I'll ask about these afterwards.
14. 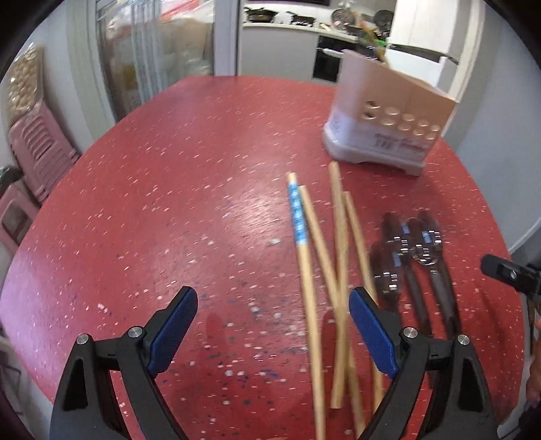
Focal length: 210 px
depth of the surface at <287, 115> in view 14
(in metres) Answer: 0.314 m
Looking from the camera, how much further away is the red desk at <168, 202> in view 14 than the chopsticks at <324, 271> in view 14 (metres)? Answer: 0.031 m
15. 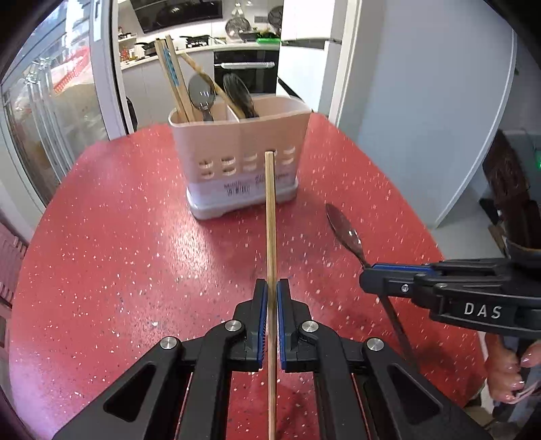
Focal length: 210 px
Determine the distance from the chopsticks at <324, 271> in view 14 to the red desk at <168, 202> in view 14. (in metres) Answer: 0.156 m
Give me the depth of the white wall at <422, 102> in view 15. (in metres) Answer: 0.423 m
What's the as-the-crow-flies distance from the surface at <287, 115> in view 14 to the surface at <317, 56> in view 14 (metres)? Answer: 1.709 m
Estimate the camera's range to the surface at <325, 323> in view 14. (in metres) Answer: 0.134 m
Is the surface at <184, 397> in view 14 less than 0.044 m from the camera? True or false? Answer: false
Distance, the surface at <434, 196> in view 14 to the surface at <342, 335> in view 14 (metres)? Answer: 0.246 m
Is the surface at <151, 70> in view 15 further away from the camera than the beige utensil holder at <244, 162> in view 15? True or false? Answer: true
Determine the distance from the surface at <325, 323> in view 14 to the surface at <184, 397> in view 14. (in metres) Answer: 0.111 m
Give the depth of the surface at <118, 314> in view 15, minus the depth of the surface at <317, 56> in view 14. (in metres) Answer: -1.151 m
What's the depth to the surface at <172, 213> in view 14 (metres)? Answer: 0.179 m
